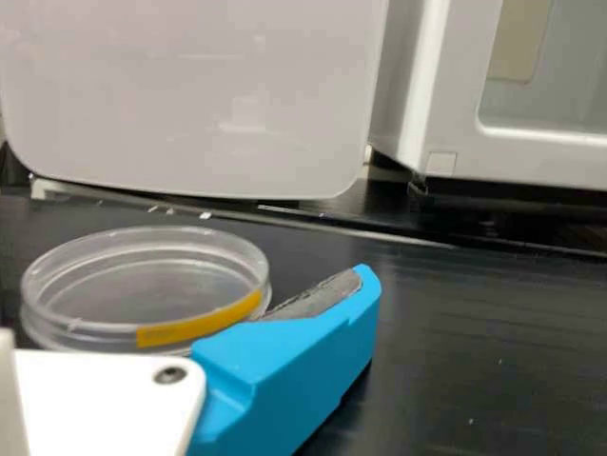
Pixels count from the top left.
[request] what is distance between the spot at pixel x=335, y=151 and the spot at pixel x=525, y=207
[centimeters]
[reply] It comes to 14cm.
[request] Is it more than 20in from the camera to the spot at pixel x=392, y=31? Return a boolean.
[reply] False
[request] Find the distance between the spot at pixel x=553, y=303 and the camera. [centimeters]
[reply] Depth: 23cm.
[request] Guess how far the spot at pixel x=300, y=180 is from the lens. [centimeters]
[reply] 34cm or so.
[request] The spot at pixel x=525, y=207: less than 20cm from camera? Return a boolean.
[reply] False
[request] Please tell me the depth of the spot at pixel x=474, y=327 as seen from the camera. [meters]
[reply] About 0.20m from the camera.
